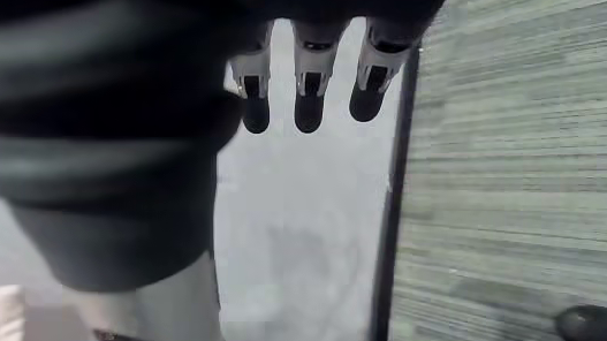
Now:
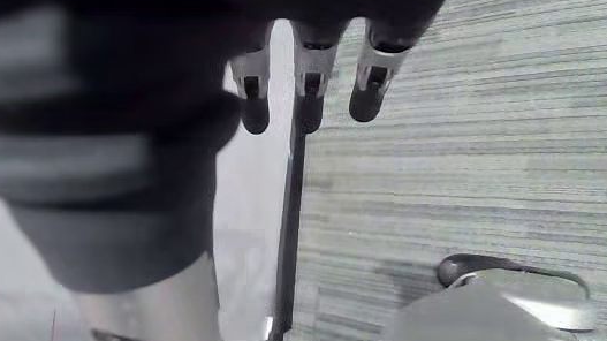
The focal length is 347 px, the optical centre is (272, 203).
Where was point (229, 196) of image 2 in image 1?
[328, 230]
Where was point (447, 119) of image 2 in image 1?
[576, 151]
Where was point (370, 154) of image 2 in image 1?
[479, 188]
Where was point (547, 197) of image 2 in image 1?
out of view
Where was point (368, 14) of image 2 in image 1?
on the gripper
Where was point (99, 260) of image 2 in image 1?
on the gripper
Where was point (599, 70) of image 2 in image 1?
out of view
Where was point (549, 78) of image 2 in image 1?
out of view
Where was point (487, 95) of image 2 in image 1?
out of view
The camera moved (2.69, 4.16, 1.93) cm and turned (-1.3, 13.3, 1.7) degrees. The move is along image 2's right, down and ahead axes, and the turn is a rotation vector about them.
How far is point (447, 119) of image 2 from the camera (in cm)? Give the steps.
In image 1: (576, 151)
Lens distortion: small
Without the rotation = (576, 151) rotated by (1.3, -13.3, -1.7) degrees = (455, 145)
Disparity in y = 145 − 119 = 26 px
Pixels from centre = 145 − 203 = -58 px
Depth = (focal length × move down − pixels from centre × move ahead) / disparity = (347 × 4.16 − (-58) × 1.93) / 26 = (1443.52 − (-111.94)) / 26 = 1555.46 / 26 = 59.8 cm
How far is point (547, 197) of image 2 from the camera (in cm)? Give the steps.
In image 1: out of view, so can't triangulate
Depth ≈ 50.8 cm
